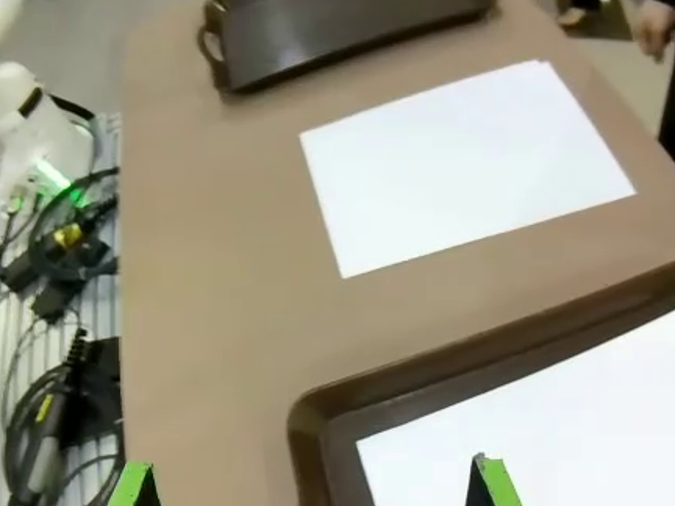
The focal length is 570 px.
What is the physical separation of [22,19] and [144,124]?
388.1cm

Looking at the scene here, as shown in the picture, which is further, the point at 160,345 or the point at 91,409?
the point at 91,409

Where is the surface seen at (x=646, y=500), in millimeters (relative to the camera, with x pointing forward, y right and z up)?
(355, 238, -181)

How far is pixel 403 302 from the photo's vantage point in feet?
1.649

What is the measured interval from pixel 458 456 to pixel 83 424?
0.505 meters

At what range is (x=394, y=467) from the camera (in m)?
0.419

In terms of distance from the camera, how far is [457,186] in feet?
1.836

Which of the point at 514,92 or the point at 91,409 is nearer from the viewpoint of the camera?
the point at 514,92

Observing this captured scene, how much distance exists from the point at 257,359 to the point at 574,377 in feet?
0.910

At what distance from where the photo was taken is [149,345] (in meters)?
0.539

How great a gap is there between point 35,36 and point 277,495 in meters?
3.867

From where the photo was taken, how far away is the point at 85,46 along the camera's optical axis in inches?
114.07

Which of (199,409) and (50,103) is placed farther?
(50,103)

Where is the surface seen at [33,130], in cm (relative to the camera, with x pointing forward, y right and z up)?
(82.6, -49.6, 21.3)

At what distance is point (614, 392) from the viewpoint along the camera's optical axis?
0.408 m

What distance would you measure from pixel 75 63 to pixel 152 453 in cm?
295.8

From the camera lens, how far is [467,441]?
0.418 m

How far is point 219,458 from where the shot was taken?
0.457m

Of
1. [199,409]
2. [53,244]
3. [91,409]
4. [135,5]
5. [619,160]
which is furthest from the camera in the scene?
[135,5]

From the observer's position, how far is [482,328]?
1.547 ft

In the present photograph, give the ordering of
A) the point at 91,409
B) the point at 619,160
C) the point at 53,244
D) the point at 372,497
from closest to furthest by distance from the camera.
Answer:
the point at 372,497
the point at 619,160
the point at 91,409
the point at 53,244

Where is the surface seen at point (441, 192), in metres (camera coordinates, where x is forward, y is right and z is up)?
(0.560, 0.104, 0.061)

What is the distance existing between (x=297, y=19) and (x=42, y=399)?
2.129ft
